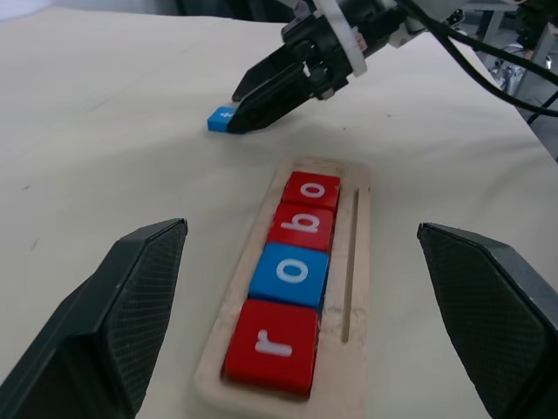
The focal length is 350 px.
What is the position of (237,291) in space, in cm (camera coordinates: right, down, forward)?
(-1.7, 3.3, 14.0)

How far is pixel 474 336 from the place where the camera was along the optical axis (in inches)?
2.89

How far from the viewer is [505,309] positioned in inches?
2.56

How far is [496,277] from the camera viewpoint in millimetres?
68

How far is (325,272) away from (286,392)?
50 millimetres

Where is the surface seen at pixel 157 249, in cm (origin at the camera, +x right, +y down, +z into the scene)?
(-2.8, 0.9, 7.8)

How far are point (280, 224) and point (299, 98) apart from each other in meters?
0.116

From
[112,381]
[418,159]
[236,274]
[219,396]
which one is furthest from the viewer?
[418,159]

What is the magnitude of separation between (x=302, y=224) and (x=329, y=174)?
0.186 ft

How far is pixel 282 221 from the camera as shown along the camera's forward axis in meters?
0.171

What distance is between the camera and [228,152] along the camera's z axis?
24.4cm

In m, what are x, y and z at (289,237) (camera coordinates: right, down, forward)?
(0.005, 0.012, 0.161)

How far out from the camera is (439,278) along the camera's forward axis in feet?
0.296

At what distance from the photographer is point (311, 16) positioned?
219 mm

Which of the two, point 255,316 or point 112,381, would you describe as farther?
point 255,316

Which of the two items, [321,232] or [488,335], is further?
[321,232]

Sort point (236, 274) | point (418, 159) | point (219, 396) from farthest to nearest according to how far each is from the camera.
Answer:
1. point (418, 159)
2. point (236, 274)
3. point (219, 396)

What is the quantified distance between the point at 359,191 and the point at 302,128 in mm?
84

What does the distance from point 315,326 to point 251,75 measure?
221mm

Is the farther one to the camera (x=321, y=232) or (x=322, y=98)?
(x=322, y=98)

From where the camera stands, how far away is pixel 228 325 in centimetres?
12.7

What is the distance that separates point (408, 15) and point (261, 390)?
233 mm

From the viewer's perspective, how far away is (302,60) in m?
0.231
